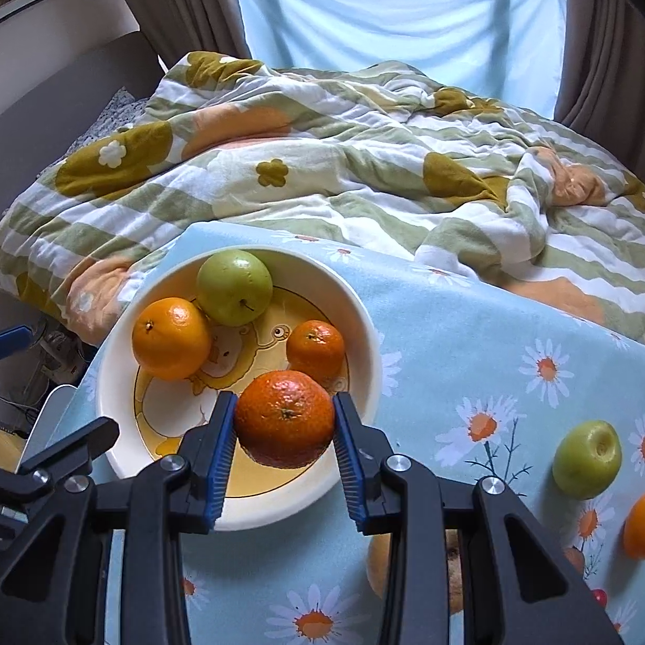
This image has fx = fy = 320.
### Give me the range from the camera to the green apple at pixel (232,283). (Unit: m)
About 0.211 m.

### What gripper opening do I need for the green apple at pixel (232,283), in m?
About 0.053 m.

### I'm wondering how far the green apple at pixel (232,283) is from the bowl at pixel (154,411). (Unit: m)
About 0.113 m.

